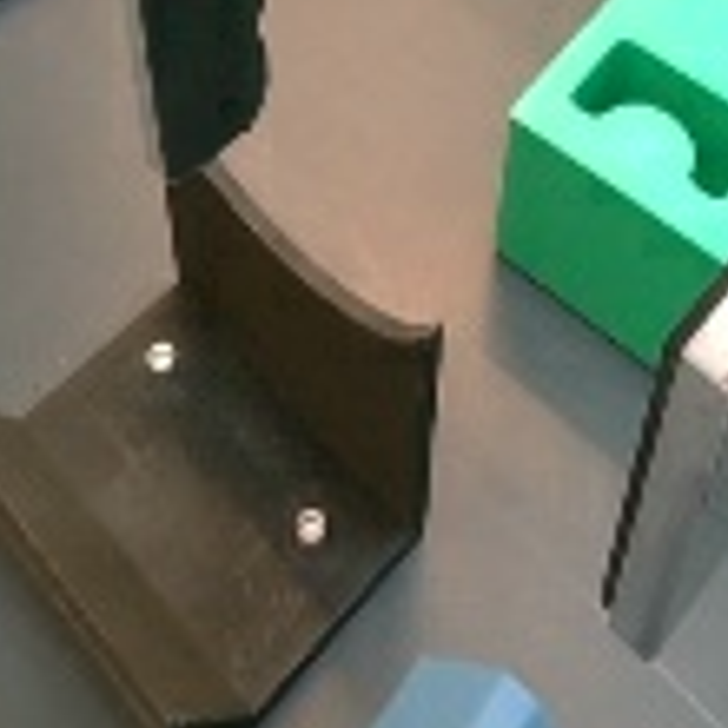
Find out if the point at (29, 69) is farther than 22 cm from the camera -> yes
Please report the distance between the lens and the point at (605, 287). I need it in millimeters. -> 375 mm.
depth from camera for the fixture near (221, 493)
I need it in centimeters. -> The fixture near (221, 493) sits about 33.8 cm away.
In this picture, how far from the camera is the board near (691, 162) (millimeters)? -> Its depth is about 359 mm.
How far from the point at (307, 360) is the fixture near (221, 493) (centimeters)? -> Straight line: 4.3 cm.
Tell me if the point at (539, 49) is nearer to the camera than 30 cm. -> no
